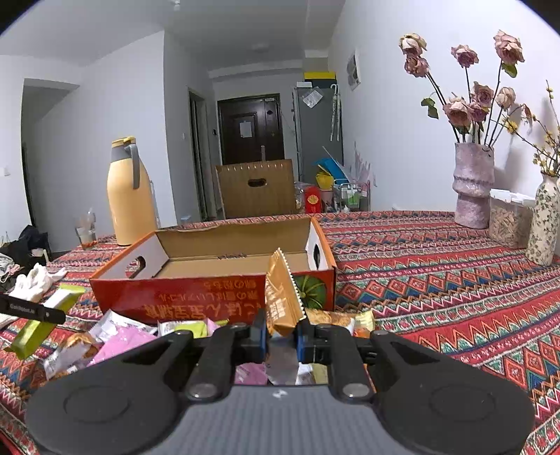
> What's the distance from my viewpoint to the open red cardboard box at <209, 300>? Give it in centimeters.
29.2 cm.
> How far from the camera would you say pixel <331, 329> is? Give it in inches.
3.9 in.
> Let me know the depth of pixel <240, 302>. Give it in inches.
11.5 in.
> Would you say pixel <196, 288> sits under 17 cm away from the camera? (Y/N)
N.
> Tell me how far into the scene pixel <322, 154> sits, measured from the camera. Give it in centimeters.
301.2 cm.
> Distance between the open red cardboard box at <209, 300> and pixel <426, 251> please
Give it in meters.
0.421 m.
